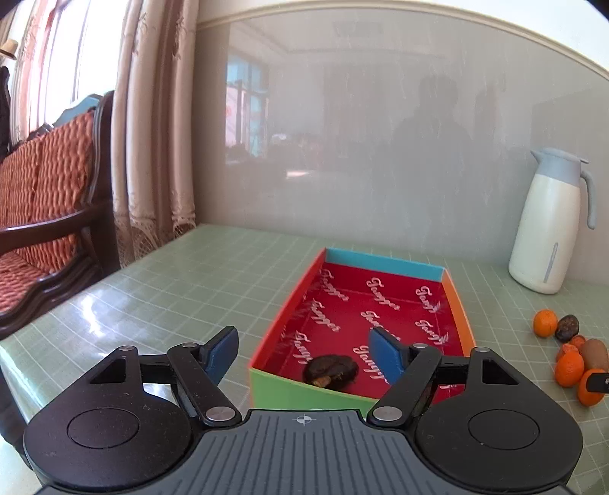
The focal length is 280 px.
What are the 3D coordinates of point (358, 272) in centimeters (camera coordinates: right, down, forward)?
(7.3, 1.2, 37.8)

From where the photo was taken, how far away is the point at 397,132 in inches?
19.92

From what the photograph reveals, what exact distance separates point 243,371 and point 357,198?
1.454ft

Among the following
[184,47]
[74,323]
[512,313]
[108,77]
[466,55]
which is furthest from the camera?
[108,77]

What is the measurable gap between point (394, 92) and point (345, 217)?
0.951 feet

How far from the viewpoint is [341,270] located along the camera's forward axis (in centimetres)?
38.3

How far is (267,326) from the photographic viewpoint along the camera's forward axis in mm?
310

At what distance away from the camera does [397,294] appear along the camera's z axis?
1.220 ft

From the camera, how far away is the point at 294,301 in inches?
10.45

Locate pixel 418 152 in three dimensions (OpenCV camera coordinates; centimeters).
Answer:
(22.9, -22.2, 50.7)

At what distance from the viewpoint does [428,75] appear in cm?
43.9

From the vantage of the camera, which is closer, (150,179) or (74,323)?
(74,323)

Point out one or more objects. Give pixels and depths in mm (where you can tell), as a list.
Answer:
- white thermos jug [548,224]
- dark wrinkled fruit [331,371]: 206 mm
- colourful cardboard box [457,308]: 265 mm

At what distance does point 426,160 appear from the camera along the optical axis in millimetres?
507

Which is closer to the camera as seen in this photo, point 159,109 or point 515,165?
point 515,165

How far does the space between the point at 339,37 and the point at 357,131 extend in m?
0.224

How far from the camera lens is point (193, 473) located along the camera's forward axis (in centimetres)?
4.0

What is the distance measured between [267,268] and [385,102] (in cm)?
39.9
